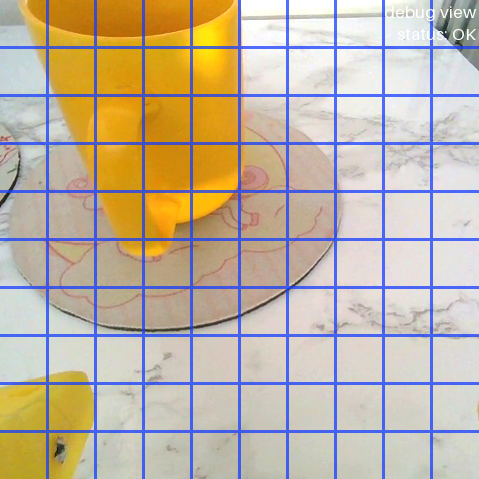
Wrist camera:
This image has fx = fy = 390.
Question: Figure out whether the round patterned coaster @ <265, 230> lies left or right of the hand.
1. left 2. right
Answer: 1.

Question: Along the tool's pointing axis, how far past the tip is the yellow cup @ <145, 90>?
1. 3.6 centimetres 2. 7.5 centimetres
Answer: 2.

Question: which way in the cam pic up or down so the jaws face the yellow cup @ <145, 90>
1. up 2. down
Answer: 1.

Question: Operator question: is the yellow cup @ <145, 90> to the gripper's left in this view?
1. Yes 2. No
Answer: 1.

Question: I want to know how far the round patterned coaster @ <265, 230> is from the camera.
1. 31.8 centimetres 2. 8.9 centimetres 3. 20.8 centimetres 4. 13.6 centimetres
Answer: 3.

